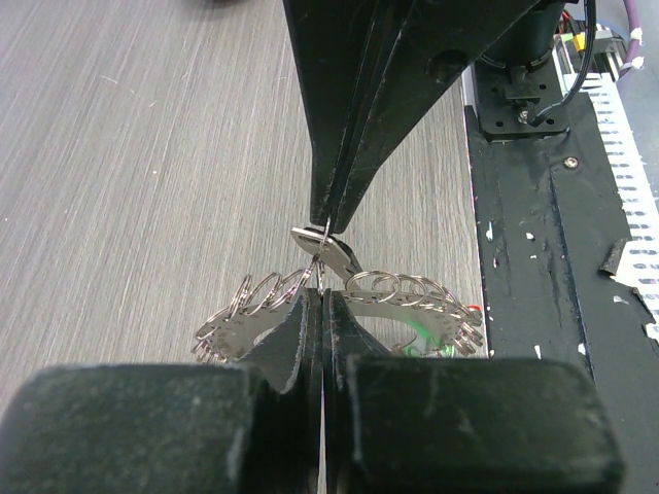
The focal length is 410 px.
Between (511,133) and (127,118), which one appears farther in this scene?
(127,118)

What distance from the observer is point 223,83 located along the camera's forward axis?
0.42m

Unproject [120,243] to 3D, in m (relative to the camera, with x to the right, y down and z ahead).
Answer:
(-0.183, -0.005, 0.352)

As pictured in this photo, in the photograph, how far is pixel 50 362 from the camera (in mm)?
311

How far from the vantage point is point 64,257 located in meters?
0.35

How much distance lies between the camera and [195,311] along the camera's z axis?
312mm

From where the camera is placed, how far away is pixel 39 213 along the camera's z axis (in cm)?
38.2

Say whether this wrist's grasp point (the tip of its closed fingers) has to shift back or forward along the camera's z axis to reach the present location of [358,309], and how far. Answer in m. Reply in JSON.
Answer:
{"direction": "forward", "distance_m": 0.025}

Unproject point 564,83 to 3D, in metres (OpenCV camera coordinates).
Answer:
(0.211, -0.149, 0.360)

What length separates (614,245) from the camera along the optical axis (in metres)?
0.28

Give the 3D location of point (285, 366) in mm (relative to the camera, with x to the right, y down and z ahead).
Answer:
(-9, 23, 80)

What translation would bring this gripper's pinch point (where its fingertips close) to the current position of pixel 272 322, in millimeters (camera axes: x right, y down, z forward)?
(-20, 12, 17)

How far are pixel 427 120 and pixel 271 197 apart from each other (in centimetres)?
15.6

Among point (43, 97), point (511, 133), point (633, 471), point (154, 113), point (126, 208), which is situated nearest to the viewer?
point (633, 471)

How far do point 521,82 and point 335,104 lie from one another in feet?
1.06

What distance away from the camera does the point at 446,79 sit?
90 mm

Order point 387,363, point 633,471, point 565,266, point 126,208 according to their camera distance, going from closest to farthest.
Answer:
point 387,363, point 633,471, point 565,266, point 126,208

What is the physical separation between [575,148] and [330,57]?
0.31 meters

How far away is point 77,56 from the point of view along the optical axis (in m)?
0.49

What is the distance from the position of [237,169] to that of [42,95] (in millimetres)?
286

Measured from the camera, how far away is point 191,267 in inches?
13.01

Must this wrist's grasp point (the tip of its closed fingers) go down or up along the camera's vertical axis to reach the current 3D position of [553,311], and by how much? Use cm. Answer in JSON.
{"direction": "down", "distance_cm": 2.4}

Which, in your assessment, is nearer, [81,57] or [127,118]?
[127,118]

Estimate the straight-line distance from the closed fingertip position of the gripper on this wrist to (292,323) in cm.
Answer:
4.2

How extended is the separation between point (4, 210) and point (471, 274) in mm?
435

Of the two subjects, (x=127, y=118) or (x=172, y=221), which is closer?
(x=172, y=221)

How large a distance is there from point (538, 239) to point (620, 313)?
71mm
